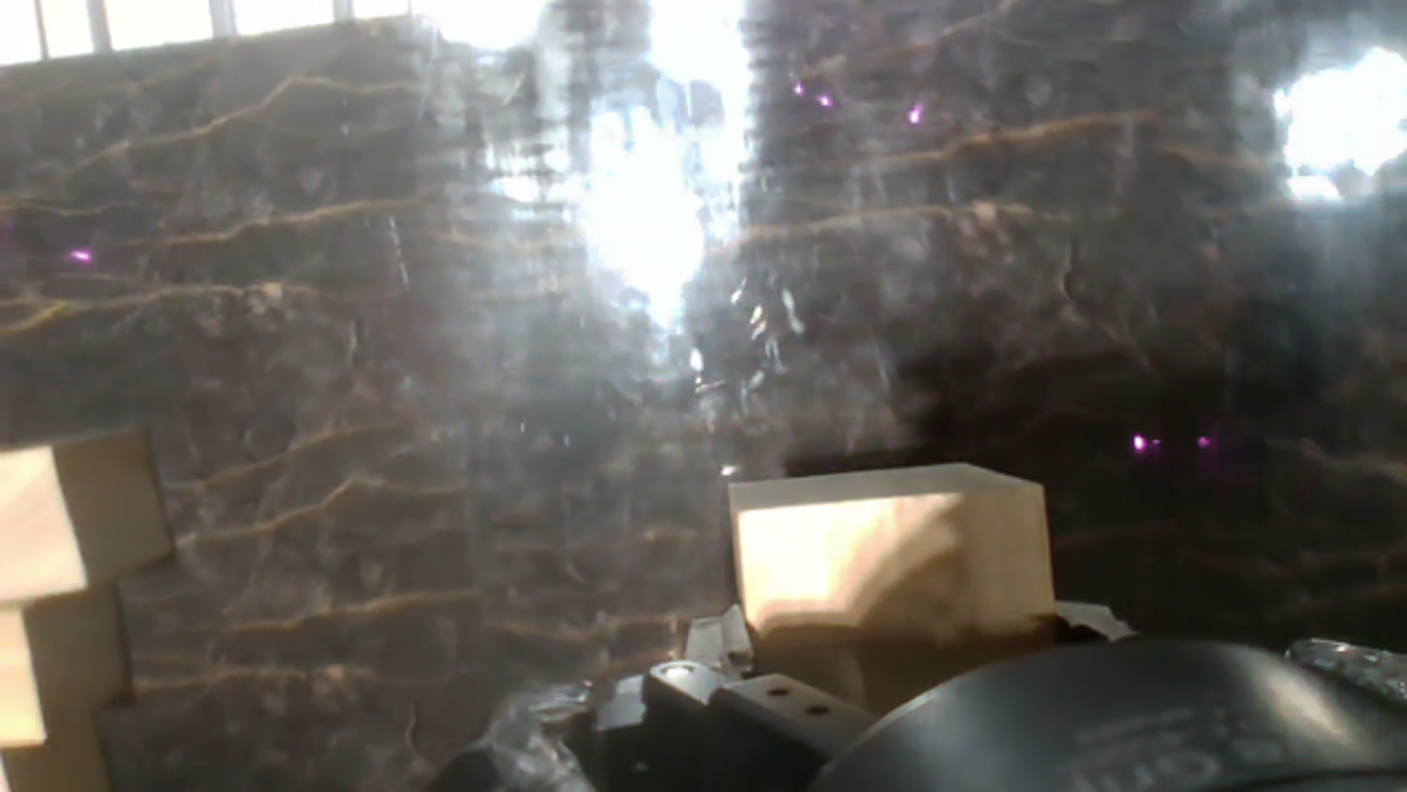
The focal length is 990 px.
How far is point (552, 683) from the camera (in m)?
0.376
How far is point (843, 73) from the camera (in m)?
0.346
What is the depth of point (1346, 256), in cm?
34.5
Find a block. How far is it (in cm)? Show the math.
Location: (84, 531)
Opposite edges: (65, 442), (88, 585)
Size in pixels = sqrt((88 - 65)^2 + (585 - 442)^2) = 145 px
Physical size ≈ 4.8 cm
Depth = focal length * physical size / size in pixels = 990 * 4.8 / 145 = 32.8 cm
